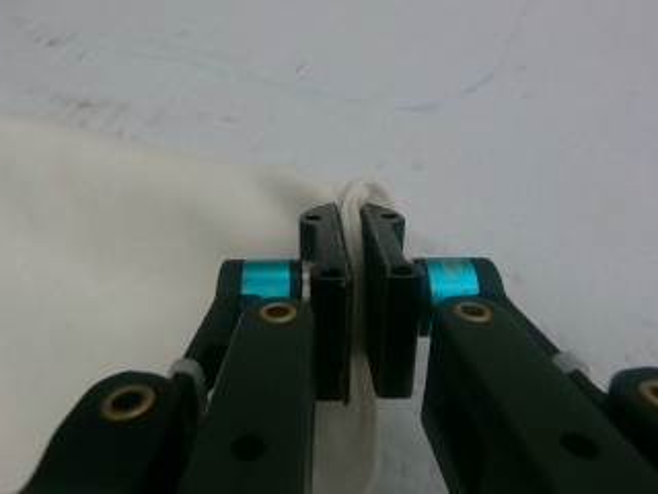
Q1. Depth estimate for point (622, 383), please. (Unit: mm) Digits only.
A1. 60

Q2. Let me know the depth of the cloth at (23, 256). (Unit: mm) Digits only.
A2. 145

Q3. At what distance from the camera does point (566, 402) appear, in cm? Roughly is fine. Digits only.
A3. 5

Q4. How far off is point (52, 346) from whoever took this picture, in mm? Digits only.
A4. 118

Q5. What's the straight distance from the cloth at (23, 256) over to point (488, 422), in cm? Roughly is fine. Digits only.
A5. 15

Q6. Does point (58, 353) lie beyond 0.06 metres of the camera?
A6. yes

